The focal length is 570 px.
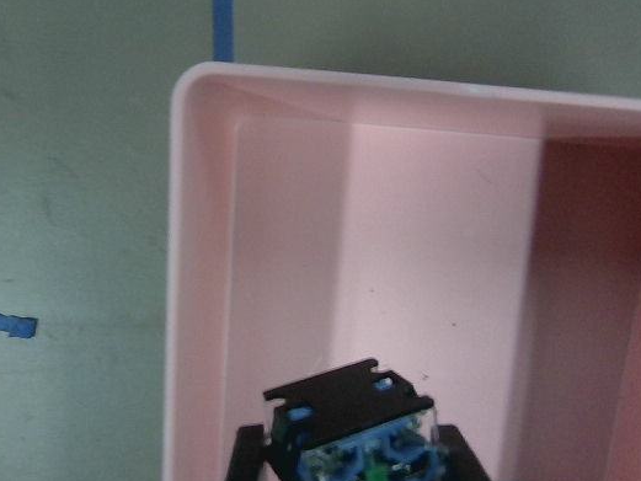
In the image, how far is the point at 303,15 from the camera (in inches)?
11.51

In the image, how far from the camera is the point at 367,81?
199 millimetres

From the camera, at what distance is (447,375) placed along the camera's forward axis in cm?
32.1

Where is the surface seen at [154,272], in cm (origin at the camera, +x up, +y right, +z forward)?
(-1.7, -9.1, 30.9)

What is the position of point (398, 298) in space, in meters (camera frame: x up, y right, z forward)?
(-0.032, 0.042, 0.313)

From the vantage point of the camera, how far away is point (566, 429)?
329 millimetres

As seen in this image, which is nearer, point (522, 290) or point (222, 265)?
point (222, 265)

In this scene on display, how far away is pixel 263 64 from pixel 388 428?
0.715ft

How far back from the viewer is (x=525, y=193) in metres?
0.308

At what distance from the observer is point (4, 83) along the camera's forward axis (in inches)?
11.53

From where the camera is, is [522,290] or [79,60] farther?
[522,290]

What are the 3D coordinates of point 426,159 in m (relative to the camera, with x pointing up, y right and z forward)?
(0.043, 0.055, 0.303)

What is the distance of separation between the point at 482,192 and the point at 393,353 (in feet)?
0.329

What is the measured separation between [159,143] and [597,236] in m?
0.240

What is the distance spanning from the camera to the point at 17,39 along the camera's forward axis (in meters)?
0.290

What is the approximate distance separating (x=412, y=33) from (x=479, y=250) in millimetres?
119

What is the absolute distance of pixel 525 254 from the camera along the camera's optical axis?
313 millimetres

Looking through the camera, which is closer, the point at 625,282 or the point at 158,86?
the point at 158,86

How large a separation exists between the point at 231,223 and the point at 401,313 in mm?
104

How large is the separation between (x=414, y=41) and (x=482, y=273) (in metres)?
0.128

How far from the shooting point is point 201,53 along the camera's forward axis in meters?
0.294
